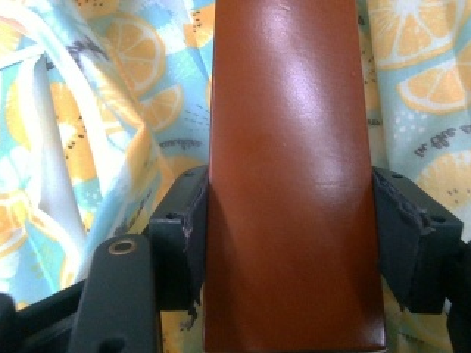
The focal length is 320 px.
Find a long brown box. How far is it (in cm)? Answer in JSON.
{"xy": [293, 290], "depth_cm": 7.9}
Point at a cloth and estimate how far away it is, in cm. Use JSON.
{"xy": [100, 162], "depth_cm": 13.1}
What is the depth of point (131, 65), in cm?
16.4
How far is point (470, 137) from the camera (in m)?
0.099
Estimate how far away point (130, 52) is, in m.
0.165
